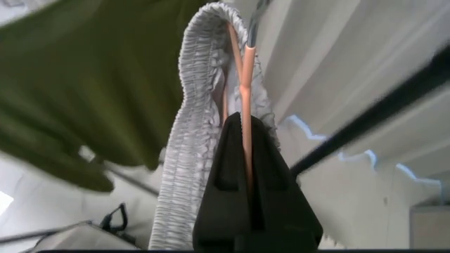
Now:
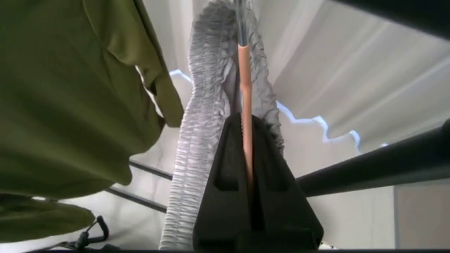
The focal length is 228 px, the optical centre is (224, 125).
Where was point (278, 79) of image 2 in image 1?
[299, 94]
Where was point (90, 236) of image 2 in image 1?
[112, 223]
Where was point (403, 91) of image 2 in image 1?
[420, 111]
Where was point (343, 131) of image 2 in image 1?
[359, 150]
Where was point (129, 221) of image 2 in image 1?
[147, 214]
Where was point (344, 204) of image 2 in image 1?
[357, 223]
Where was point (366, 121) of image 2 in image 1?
[383, 140]
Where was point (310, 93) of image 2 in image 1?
[329, 109]
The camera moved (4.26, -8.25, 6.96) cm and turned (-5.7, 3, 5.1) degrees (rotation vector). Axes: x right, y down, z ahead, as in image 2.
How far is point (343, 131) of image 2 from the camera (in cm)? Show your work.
Match in image 1: (359, 150)
Lens distortion: small
Corrected for the turn = (359, 150) rotated by (5.7, -3, -5.1) degrees = (344, 116)
Shift in y = 116 - 131 = -15 px
Pixels from centre = 116 - 125 = -9 px
Depth = (focal length · move down - pixels from centre · move ahead) / shift = (228 · (-8.25) - (-9) · 6.96) / (-15) = (-1881 - (-62.64)) / (-15) = -1818.36 / (-15) = 121.2 cm
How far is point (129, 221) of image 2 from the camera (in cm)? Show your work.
Match in image 1: (147, 214)
Lens distortion: small
Corrected for the turn = (147, 214) rotated by (5.7, -3, -5.1) degrees = (144, 197)
Shift in y = 197 - 221 = -24 px
Pixels from centre = 197 - 125 = 72 px
Depth = (focal length · move down - pixels from centre · move ahead) / shift = (228 · (-8.25) - 72 · 6.96) / (-24) = (-1881 - 501.12) / (-24) = -2382.12 / (-24) = 99.3 cm
